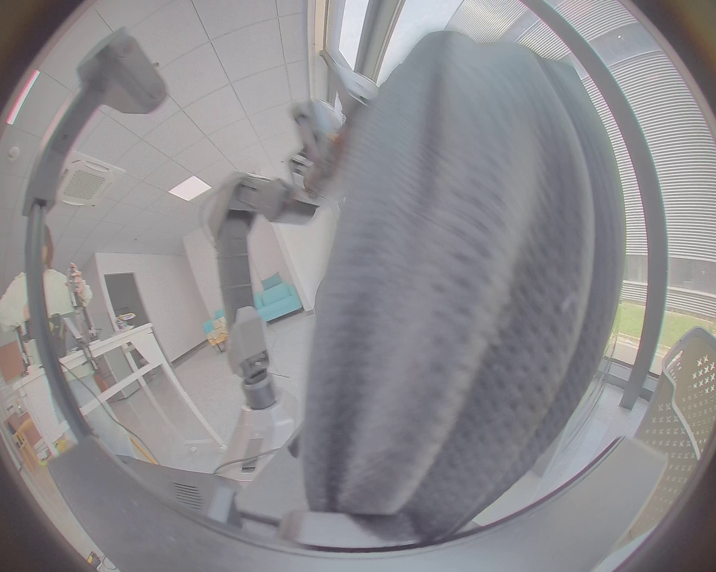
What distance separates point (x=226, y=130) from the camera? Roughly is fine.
Somewhere near 191 centimetres.

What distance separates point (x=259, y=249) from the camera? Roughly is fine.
Somewhere near 454 centimetres.

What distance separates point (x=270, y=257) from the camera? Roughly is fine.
Somewhere near 459 centimetres.

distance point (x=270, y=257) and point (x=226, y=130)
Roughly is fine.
About 307 centimetres.

